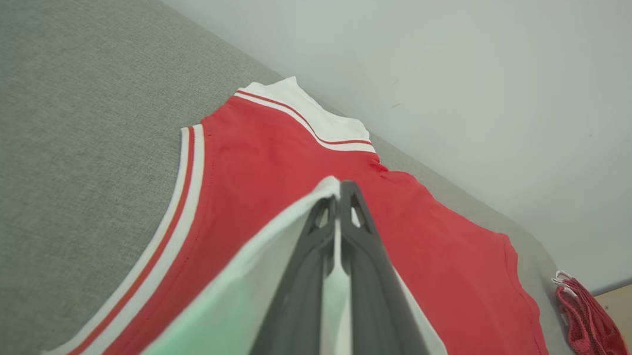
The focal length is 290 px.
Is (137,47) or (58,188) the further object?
(137,47)

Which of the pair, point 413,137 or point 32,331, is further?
point 413,137

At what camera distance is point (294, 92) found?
0.326m

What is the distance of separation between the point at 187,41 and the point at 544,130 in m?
0.656

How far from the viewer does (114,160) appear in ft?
0.549

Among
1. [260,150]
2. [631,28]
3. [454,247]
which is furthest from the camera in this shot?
[631,28]

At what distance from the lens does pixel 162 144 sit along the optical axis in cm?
19.1

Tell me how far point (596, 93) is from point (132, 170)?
730 millimetres

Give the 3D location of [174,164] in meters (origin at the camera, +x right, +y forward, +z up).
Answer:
(-0.090, 0.187, 0.008)

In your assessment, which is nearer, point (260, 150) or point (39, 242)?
point (39, 242)

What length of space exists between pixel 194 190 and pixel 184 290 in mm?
61

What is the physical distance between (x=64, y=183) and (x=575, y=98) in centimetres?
73.3

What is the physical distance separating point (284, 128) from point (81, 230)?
158 mm

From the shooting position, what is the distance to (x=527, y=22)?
424mm

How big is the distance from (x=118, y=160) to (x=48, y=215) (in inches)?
1.78

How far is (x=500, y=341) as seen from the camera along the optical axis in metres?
0.252

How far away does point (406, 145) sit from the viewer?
594mm

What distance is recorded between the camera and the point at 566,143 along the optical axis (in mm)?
569

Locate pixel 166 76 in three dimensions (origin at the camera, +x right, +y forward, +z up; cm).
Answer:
(-11.8, 23.2, 8.0)

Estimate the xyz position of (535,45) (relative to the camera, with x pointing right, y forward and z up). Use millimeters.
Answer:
(367, 445, 222)

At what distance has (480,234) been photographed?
36.8 centimetres

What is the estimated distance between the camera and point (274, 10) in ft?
1.443

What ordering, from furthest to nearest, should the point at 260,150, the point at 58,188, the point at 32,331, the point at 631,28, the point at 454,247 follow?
the point at 631,28, the point at 454,247, the point at 260,150, the point at 58,188, the point at 32,331
